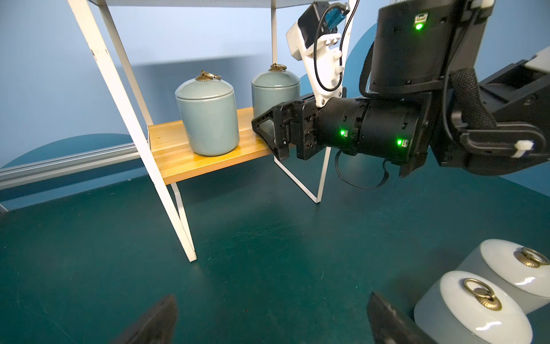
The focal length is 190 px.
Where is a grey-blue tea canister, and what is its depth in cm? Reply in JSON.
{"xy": [205, 96], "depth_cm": 22.6}
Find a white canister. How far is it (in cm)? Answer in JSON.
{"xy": [457, 317], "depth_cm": 19.1}
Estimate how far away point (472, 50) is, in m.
0.124
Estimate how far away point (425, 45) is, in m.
0.131
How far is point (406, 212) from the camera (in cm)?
39.3
